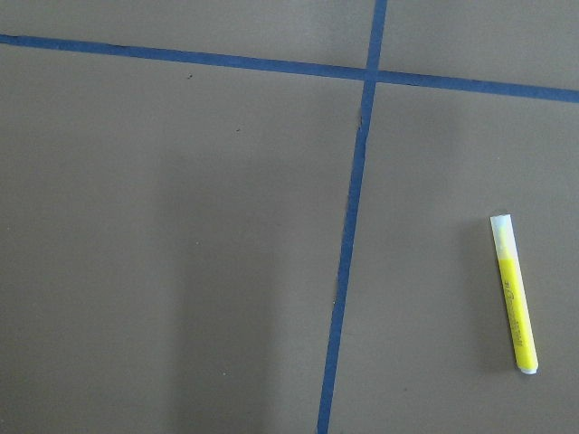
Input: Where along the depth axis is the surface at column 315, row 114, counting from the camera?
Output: 14.4 in.
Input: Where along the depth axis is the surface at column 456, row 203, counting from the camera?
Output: 14.1 in.
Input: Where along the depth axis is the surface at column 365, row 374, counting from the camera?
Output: 14.4 in.
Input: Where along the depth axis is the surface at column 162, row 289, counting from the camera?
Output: 14.9 in.
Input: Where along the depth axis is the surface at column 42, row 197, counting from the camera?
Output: 15.2 in.
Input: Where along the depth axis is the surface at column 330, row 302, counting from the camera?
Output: 14.5 in.
